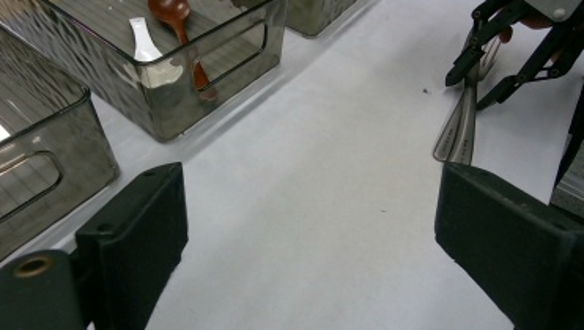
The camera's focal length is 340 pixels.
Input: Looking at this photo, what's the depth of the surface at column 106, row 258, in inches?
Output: 2.4 in
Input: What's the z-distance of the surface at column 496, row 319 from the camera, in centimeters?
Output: 21.5 cm
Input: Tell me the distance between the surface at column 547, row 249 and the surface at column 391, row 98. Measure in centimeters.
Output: 27.8 cm
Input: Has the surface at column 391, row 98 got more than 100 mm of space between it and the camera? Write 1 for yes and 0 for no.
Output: 1
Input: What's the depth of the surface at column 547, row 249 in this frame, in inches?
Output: 2.6 in
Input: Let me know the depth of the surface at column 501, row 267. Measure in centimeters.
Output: 7.7 cm
